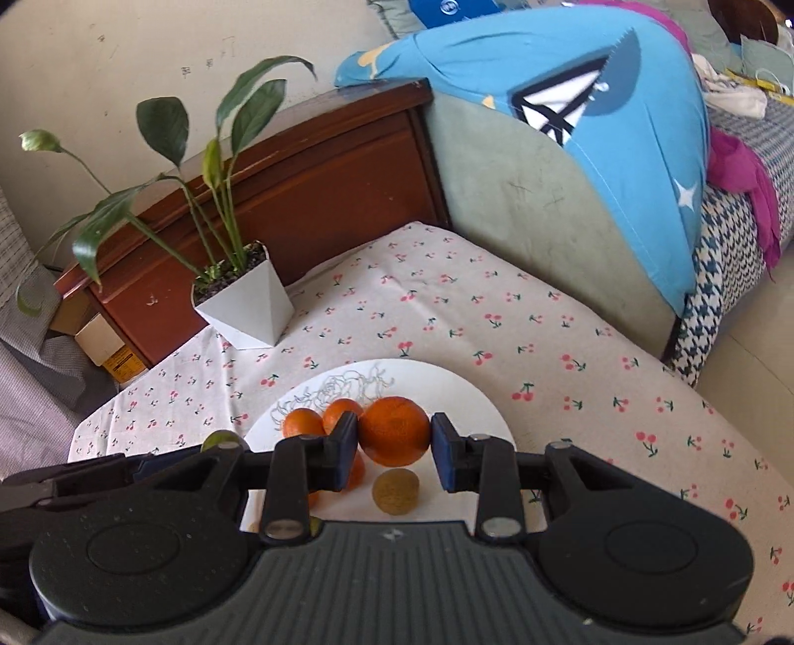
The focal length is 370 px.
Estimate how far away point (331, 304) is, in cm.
39.1
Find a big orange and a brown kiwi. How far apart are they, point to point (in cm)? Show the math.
Big orange: at (395, 430), depth ~ 12.7 cm
Brown kiwi: at (396, 492), depth ~ 18.8 cm
Offset across the image ~ 5.2 cm
Depth offset = 18.8 - 12.7 = 6.1 cm
Distance = sqrt(offset across the image**2 + depth offset**2) = sqrt(5.2**2 + 6.1**2) = 8.0 cm
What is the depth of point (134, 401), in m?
0.38
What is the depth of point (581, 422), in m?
0.20
